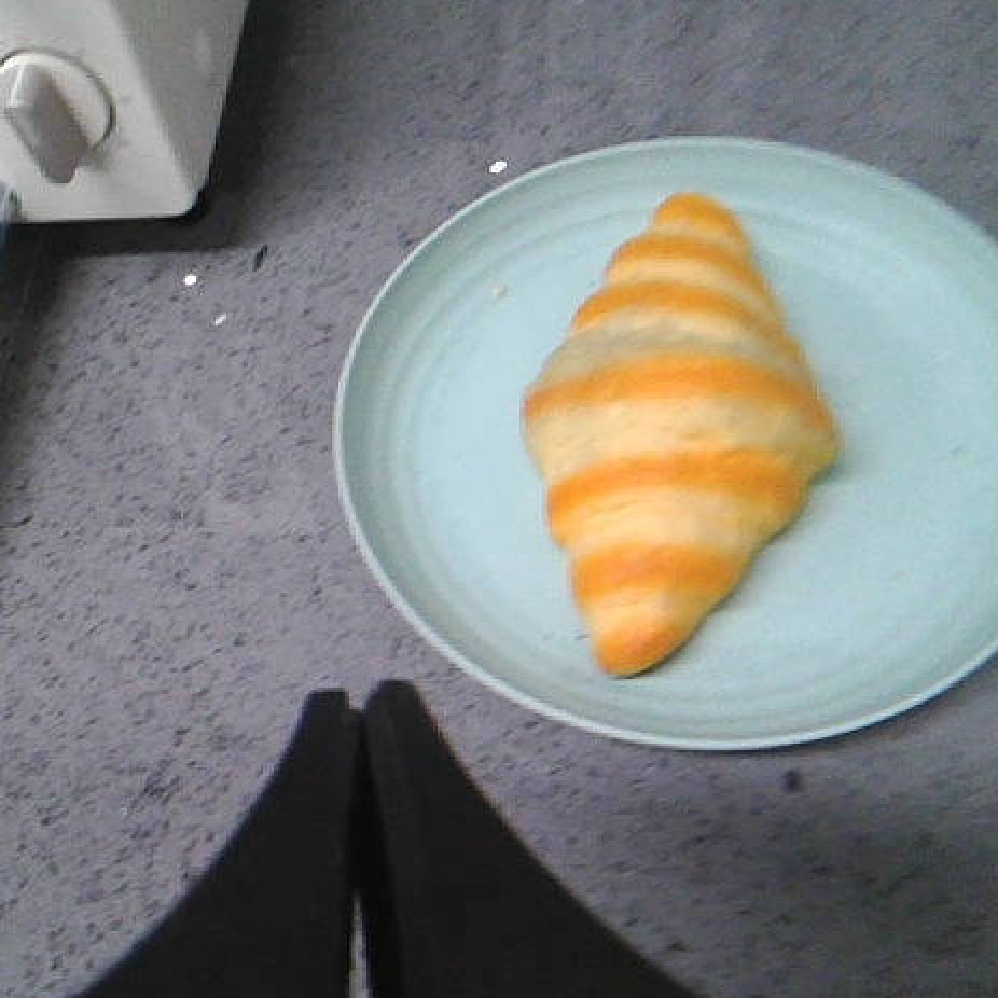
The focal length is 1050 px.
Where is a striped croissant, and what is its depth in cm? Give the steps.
Pixel: (680, 432)
Opposite edges: (546, 483), (807, 364)
Apparent size = sqrt((807 - 546)**2 + (483 - 364)**2) = 287 px
True size ~ 7.5 cm
Distance = focal length * true size / apparent size = 1050 * 7.5 / 287 = 27.4 cm
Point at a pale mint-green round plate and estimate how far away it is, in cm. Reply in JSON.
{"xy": [915, 557], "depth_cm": 28.8}
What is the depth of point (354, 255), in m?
0.386
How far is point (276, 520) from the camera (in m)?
0.333
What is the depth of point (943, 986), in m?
0.240
